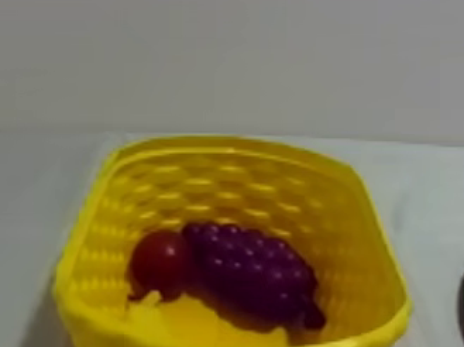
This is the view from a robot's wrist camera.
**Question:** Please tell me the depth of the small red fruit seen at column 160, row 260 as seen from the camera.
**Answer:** around 40.8 centimeters

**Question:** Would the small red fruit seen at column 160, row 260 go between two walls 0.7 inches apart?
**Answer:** nope

